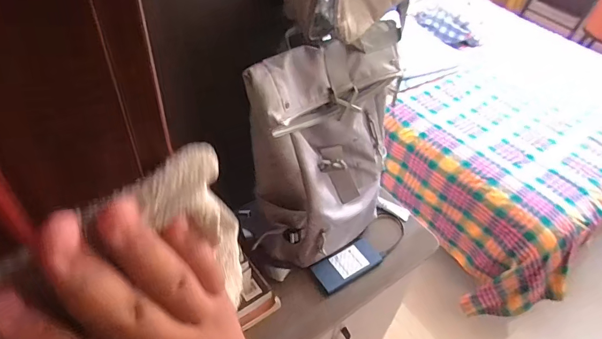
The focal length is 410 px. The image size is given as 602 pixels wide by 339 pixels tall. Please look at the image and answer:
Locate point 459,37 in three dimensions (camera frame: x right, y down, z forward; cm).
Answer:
(101.7, -84.9, 263.5)

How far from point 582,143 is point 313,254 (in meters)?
1.69

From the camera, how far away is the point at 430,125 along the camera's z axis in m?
1.85

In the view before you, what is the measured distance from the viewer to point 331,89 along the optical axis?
0.69 meters

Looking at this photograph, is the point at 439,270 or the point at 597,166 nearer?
the point at 597,166

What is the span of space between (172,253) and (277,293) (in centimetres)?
71.4

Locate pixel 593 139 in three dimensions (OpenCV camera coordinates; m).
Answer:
(1.382, -0.143, 1.939)

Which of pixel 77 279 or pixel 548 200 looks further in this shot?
pixel 548 200

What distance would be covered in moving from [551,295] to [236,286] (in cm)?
170.4

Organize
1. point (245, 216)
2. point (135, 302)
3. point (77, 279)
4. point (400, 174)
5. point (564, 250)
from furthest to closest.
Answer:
point (400, 174)
point (564, 250)
point (245, 216)
point (135, 302)
point (77, 279)

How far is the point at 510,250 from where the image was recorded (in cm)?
158.3

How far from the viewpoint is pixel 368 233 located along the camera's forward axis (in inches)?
38.41

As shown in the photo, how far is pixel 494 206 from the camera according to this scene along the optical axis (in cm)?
157.9

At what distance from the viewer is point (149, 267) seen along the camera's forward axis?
0.17 m

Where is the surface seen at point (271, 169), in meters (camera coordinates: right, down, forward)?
(-0.052, 0.000, 0.734)

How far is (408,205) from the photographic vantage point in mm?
1972

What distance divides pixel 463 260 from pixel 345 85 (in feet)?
4.57

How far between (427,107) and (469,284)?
0.89 m

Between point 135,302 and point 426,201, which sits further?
point 426,201

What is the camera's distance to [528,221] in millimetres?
1488

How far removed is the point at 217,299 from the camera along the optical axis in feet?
0.75

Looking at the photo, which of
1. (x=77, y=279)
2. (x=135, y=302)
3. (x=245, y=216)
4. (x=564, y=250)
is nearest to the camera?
(x=77, y=279)

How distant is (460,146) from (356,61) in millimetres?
1226
